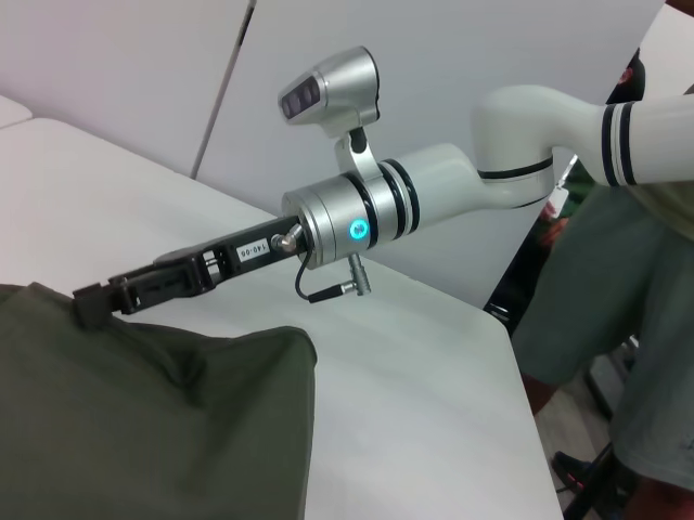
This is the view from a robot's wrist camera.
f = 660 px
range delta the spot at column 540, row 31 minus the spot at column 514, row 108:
23.3cm
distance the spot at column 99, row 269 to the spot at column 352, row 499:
26.9cm
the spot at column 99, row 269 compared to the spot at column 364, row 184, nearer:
the spot at column 364, row 184
